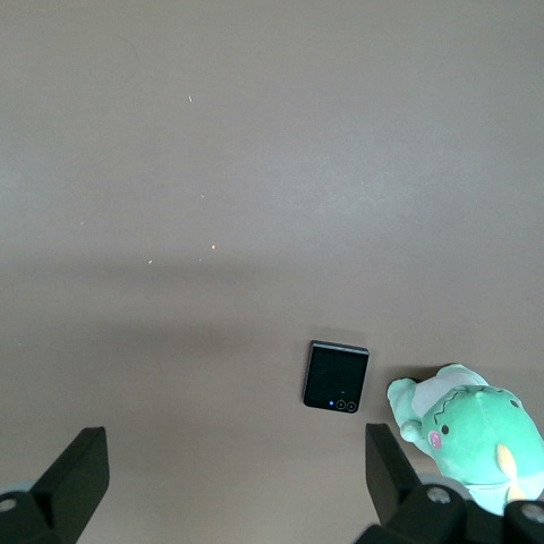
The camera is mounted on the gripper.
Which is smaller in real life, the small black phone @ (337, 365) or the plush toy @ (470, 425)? the small black phone
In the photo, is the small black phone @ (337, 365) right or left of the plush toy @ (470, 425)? left
